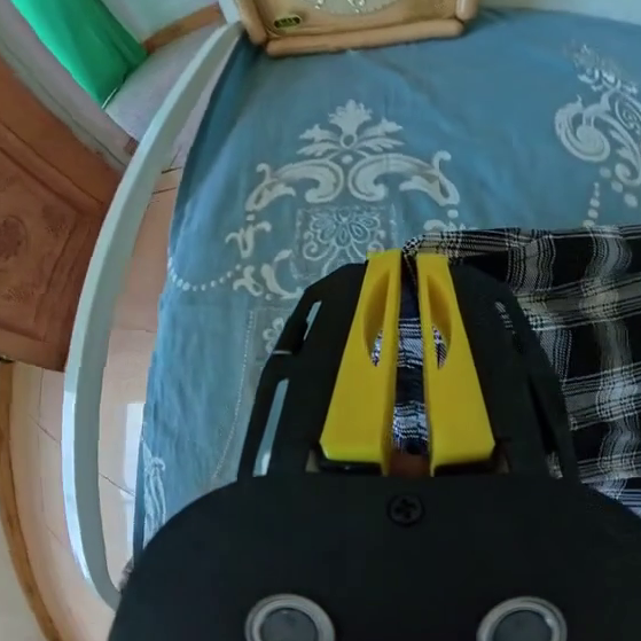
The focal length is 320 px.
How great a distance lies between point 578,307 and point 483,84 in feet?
0.971

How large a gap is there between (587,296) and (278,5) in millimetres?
575

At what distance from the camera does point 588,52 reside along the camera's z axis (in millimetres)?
234

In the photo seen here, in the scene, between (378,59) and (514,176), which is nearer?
(514,176)

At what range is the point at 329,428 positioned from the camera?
7.2cm

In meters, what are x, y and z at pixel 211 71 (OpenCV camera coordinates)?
(-0.176, -0.330, 0.360)

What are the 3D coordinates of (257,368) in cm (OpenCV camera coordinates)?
(-5.9, 4.5, 30.2)

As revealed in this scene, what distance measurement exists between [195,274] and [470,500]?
13.78 inches

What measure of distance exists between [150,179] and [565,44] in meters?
0.582

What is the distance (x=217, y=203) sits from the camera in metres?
0.364

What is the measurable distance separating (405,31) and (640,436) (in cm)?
56.9

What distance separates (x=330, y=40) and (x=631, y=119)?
1.453ft

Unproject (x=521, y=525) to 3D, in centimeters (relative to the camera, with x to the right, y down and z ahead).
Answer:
(3.2, 3.8, 4.3)

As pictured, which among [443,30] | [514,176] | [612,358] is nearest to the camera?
[612,358]

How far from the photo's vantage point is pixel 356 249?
11.65 inches

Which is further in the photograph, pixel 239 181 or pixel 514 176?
pixel 239 181

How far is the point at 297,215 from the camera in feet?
1.070

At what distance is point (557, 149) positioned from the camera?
9.48 inches

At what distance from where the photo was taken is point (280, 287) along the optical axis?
1.022ft

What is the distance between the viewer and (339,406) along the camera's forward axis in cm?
7.5

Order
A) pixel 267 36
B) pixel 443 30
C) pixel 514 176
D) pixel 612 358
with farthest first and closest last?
pixel 267 36 → pixel 443 30 → pixel 514 176 → pixel 612 358

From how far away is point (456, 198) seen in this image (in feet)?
0.891

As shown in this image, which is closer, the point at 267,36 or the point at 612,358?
the point at 612,358
